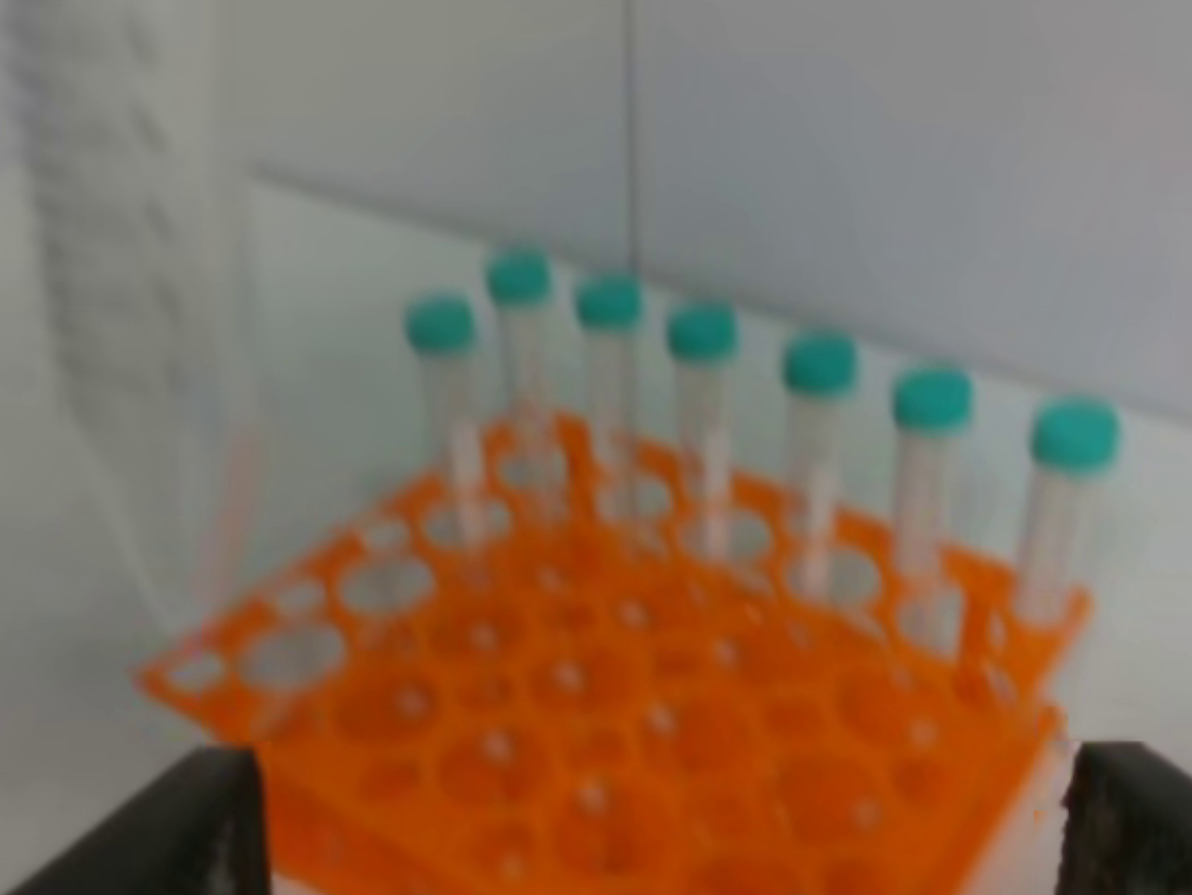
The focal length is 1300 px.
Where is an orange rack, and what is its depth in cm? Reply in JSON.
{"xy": [629, 781], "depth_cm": 32.2}
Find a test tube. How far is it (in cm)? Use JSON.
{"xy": [1078, 427], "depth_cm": 32.6}
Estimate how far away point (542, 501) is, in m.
0.422
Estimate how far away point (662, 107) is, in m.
0.584
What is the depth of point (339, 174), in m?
0.730
